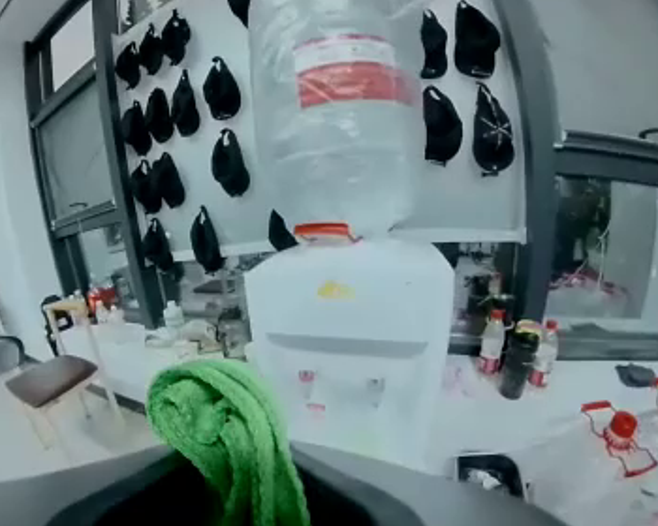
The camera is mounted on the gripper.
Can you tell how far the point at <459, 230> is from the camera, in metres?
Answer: approximately 0.990 m
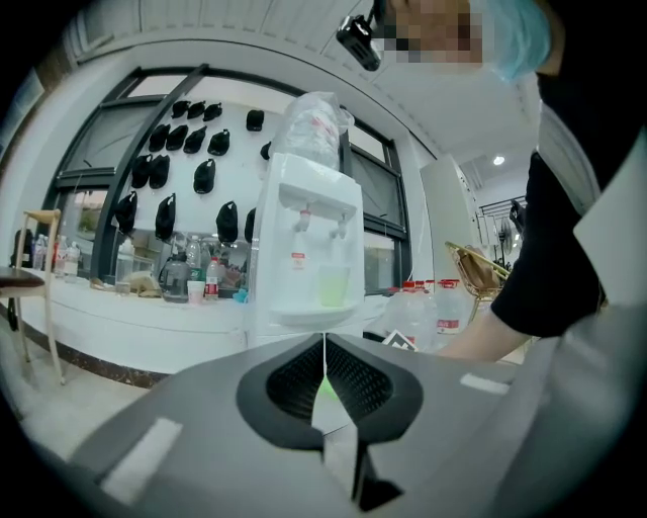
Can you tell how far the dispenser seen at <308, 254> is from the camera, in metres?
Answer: approximately 0.387 m
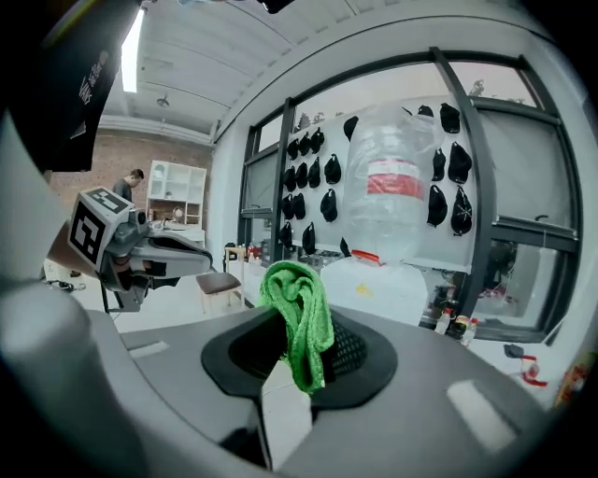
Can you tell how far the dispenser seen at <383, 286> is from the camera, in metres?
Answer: approximately 0.308 m
